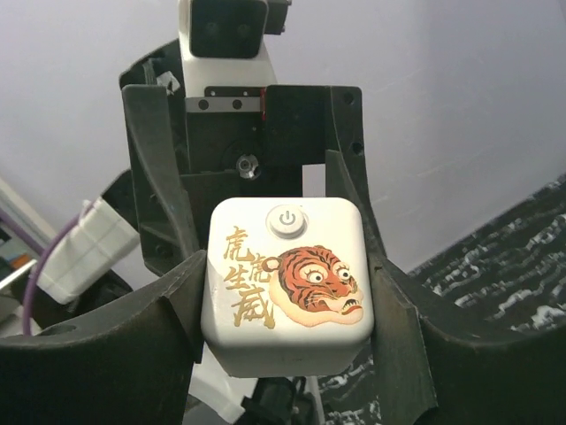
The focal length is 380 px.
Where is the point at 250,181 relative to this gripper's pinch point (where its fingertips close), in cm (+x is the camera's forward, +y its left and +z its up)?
(10.4, 2.4, 4.0)

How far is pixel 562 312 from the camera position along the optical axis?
0.49 m

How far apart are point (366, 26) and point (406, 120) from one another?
0.610 feet

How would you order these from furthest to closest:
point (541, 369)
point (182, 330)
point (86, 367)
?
point (182, 330) → point (86, 367) → point (541, 369)

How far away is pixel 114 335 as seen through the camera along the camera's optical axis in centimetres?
7.6

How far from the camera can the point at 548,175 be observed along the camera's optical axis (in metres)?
0.74

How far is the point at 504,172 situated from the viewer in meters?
0.77

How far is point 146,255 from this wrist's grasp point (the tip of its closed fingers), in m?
0.11

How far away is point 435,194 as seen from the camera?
0.78m

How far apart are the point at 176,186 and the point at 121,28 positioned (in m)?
0.56

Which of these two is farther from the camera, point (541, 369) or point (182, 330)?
point (182, 330)

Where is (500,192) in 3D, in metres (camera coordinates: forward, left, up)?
(0.784, -0.465, 0.043)

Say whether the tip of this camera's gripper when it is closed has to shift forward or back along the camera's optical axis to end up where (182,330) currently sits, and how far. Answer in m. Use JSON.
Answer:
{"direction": "back", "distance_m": 0.035}

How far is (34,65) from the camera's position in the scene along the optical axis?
25.44 inches

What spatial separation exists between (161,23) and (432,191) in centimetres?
58.7

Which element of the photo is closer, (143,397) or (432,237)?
(143,397)

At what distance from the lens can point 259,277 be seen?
12.8cm

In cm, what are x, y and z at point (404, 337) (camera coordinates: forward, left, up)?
(9.4, -3.1, -3.2)

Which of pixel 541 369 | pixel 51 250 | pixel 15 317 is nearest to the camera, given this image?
pixel 541 369

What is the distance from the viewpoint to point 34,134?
2.229 feet

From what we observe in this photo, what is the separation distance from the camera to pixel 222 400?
19.33 inches

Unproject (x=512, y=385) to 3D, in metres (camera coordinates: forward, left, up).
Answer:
(0.050, -0.032, -0.024)

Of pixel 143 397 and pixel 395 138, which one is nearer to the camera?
pixel 143 397

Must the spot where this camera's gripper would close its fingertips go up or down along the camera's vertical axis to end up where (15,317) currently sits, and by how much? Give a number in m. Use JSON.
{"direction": "down", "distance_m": 0.106}

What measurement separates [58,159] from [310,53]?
480 mm

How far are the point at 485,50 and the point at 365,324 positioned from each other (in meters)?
0.75

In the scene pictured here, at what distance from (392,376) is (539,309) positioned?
52.8 centimetres
